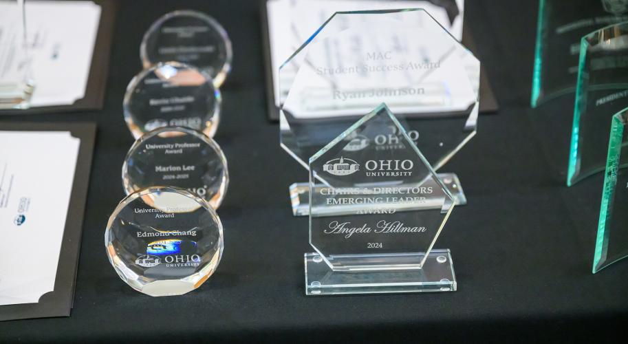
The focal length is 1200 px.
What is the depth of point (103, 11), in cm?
127.5
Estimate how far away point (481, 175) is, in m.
1.098
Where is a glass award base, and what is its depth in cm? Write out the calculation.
Position in the image: (305, 195)
Edges: (291, 201), (461, 188)
Apparent size = sqrt((461 - 291)^2 + (201 - 188)^2) = 170 px
Actual size: about 15.2 cm
Depth = focal length * actual size / apparent size = 1200 * 15.2 / 170 = 107.3 cm
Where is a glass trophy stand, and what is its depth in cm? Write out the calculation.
Position in the image: (376, 79)
Edges: (281, 98), (477, 79)
Apparent size = sqrt((477 - 281)^2 + (98 - 79)^2) = 197 px
Actual size: about 17.4 cm
Depth = focal length * actual size / apparent size = 1200 * 17.4 / 197 = 106.0 cm
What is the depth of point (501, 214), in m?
1.060
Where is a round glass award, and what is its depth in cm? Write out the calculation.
Position in the image: (164, 241)
Edges: (104, 235), (221, 246)
Apparent size = sqrt((221 - 104)^2 + (246 - 235)^2) = 118 px
Actual size: about 9.5 cm
Depth = focal length * actual size / apparent size = 1200 * 9.5 / 118 = 96.6 cm
